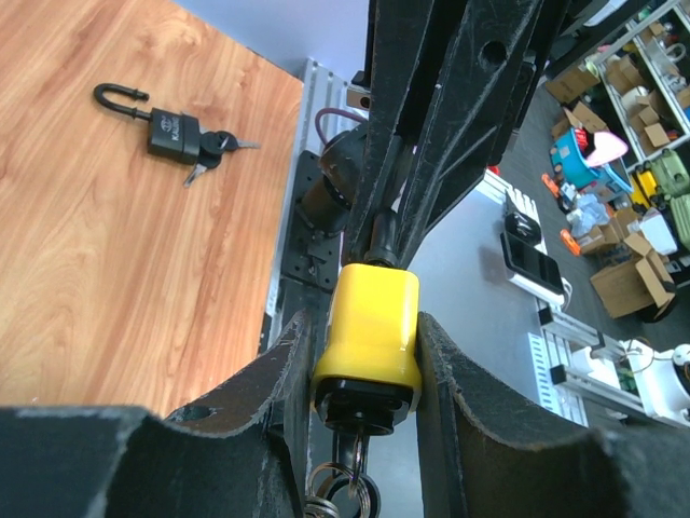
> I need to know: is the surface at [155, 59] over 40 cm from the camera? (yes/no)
Yes.
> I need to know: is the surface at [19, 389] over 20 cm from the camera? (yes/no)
Yes.
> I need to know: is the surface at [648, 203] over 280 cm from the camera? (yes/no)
Yes.
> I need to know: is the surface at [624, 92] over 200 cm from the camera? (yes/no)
Yes.
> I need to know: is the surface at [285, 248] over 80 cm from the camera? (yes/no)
No.
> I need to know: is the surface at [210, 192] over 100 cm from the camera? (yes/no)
No.
